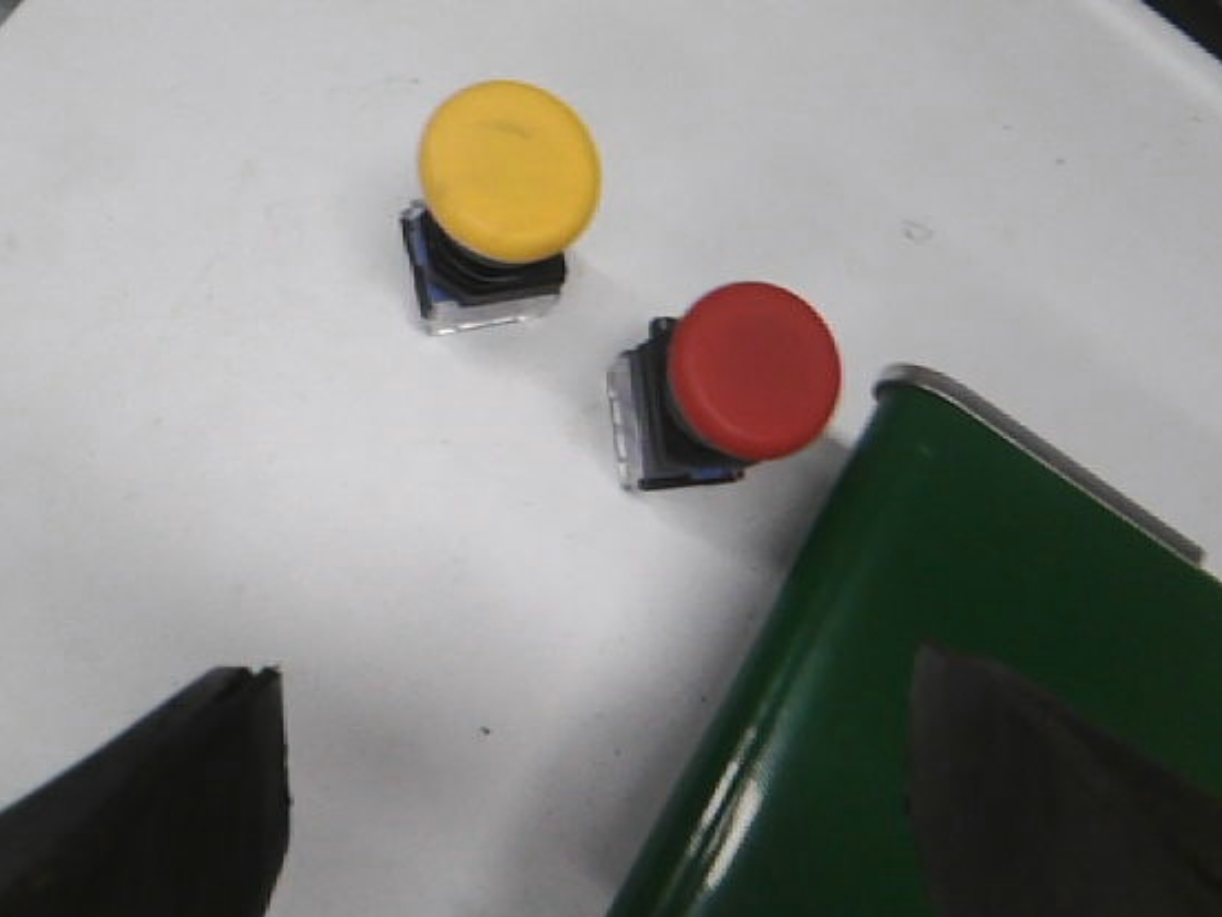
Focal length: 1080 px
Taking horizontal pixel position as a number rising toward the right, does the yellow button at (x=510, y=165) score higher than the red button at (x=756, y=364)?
no
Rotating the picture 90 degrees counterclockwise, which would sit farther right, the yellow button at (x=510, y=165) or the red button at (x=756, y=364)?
the red button
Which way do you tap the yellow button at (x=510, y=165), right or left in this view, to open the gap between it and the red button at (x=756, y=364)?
left
